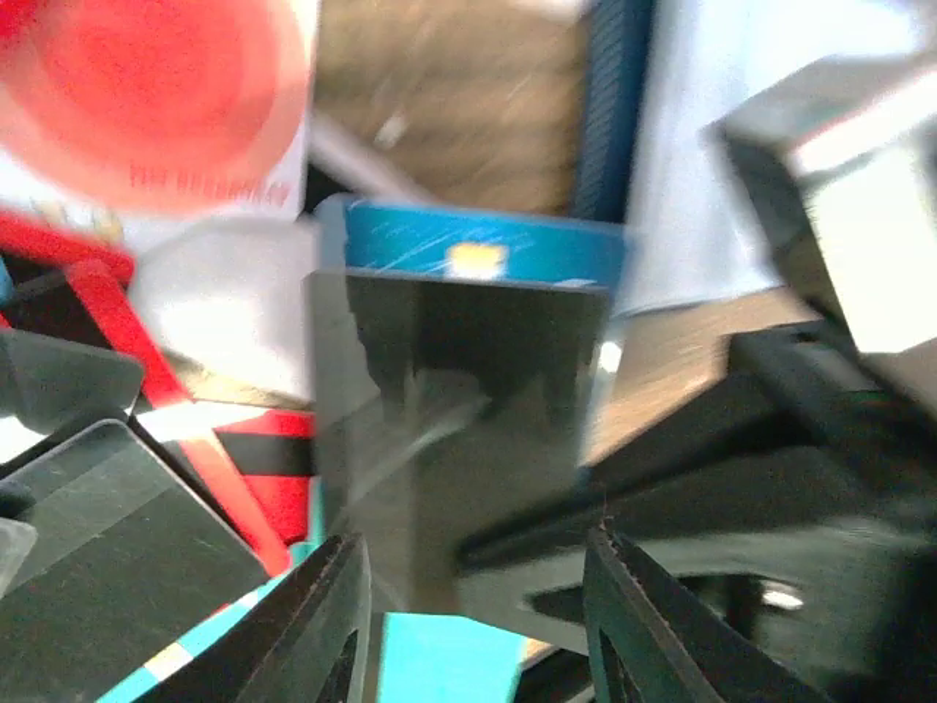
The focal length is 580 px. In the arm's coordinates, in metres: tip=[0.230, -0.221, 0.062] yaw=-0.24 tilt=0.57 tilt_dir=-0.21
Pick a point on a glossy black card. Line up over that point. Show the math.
Glossy black card: pixel (454, 384)
Spot straight below the gripper: (396, 473)
Error right in the picture: about 0.011 m
Error up in the picture: about 0.020 m
Picture right, in the arm's axes = (cos(yaw), sin(yaw)) = (cos(-0.24), sin(-0.24)) = (0.971, -0.238)
Picture up, in the arm's axes = (-sin(yaw), cos(yaw)) = (0.238, 0.971)
Move = error right * picture right + error up * picture up = 0.011 * (0.971, -0.238) + 0.020 * (0.238, 0.971) = (0.015, 0.017) m
New position = tip + move = (0.230, -0.221) + (0.015, 0.017) = (0.245, -0.204) m
Length of the move = sqrt(0.015^2 + 0.017^2) = 0.023 m
Already lined up (within 0.02 m)? 0.023 >= 0.02, so no
